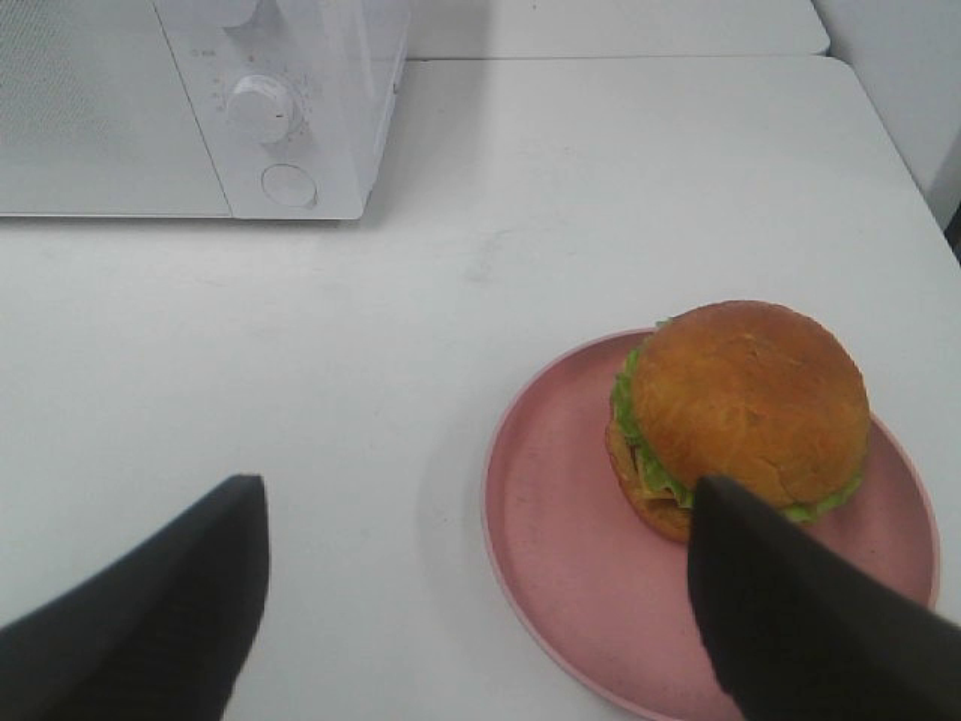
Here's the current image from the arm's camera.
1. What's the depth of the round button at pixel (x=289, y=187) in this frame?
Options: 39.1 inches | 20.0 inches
20.0 inches
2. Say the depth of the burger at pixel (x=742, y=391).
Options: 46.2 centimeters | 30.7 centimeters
30.7 centimeters
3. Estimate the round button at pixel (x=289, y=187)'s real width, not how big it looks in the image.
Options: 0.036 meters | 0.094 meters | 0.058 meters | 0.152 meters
0.036 meters
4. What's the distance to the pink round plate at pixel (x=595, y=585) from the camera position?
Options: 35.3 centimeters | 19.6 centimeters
35.3 centimeters
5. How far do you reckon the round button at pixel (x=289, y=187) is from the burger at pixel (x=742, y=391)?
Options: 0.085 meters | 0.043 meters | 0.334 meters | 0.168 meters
0.334 meters
